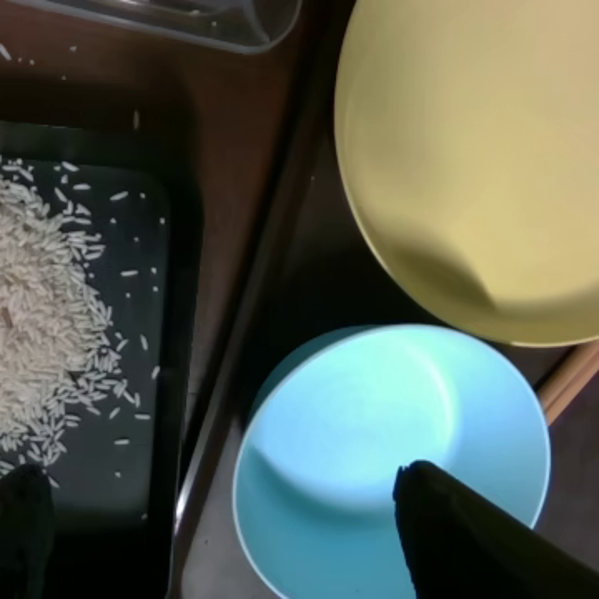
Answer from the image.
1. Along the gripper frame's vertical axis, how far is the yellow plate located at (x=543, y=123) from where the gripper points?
0.041 metres up
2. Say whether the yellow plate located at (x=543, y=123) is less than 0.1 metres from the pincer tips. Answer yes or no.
no
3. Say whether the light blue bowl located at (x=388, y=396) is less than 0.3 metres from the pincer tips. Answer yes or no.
yes
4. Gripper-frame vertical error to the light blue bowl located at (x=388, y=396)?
0.069 metres down
